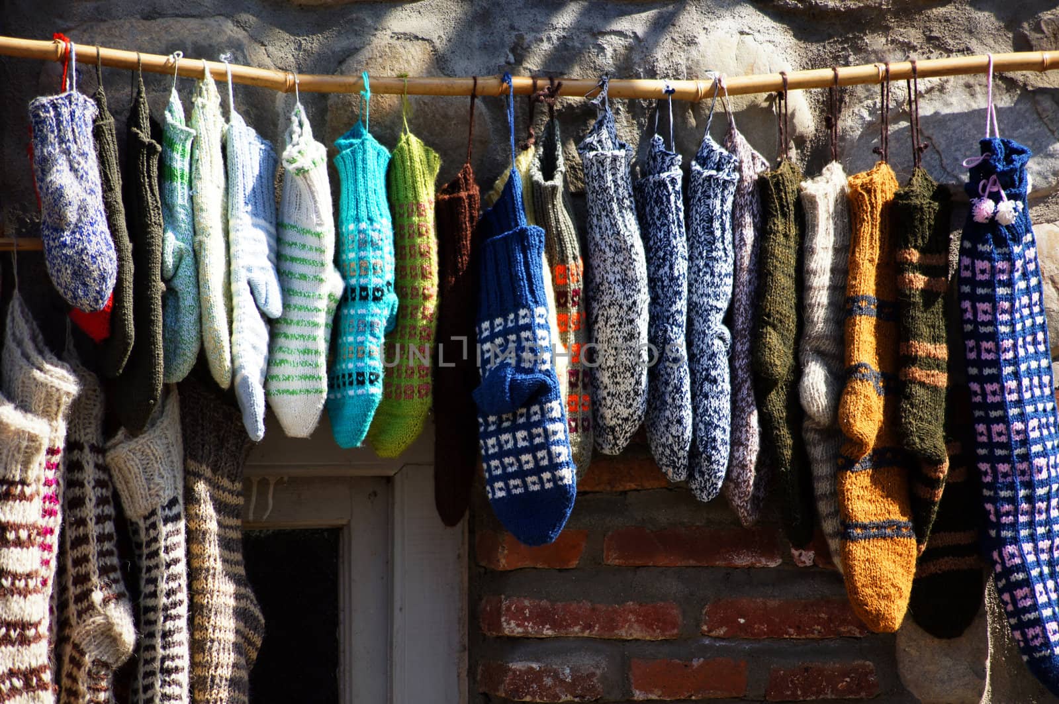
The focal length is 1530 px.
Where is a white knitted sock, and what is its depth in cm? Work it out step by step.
Pixel: (303, 285)
Edges: (296, 435), (303, 110)
Size in pixels = √((303 − 296)² + (435 − 110)²) = 325 px
True size ≈ 31.8 cm
Distance from the camera = focal length × true size ÷ size in pixels = 1530 × 31.8 ÷ 325 = 149.7 cm
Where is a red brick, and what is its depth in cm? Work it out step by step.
Pixel: (578, 619)
Edges: (479, 615), (680, 621)
Size in pixels = √((680 − 479)² + (621 − 615)²) = 201 px
True size ≈ 21.7 cm
Distance from the camera = focal length × true size ÷ size in pixels = 1530 × 21.7 ÷ 201 = 165.2 cm
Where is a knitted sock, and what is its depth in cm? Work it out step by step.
Pixel: (873, 416)
Edges: (870, 171), (879, 629)
Size in pixels = √((879 − 870)² + (629 − 171)²) = 458 px
True size ≈ 46.9 cm
Distance from the camera = focal length × true size ÷ size in pixels = 1530 × 46.9 ÷ 458 = 156.7 cm
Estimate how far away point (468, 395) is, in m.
1.570
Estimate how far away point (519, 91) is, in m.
1.594
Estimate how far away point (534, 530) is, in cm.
151.7
